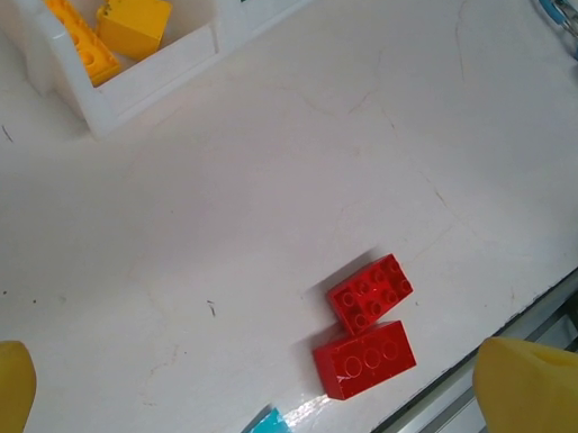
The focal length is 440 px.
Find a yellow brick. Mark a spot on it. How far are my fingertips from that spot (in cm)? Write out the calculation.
Where the fingertips would meet: pixel (253, 363), depth ≈ 9.4 cm
Yellow brick: pixel (131, 18), depth ≈ 28.1 cm
Forward = object depth − fingertip depth = 28.1 − 9.4 = 18.7 cm
Right of the fingertips ≈ -7.5 cm
Down from the fingertips ≈ -15.0 cm
Straight-line distance = √(forward² + right² + down²) = √(18.7² + (-7.5)² + (-15.0)²) = 25.1 cm
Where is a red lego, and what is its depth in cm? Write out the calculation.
Position in the image: (355, 362)
Edge pixels: (321, 377), (409, 345)
Size in the image = √((409 − 321)² + (377 − 345)²) = 94 px
Real size ≈ 6.6 cm
Depth = focal length × real size ÷ size in the image = 440 × 6.6 ÷ 94 = 30.9 cm
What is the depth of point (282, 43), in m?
0.37
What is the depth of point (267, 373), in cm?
28.2
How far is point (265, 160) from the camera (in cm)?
32.8
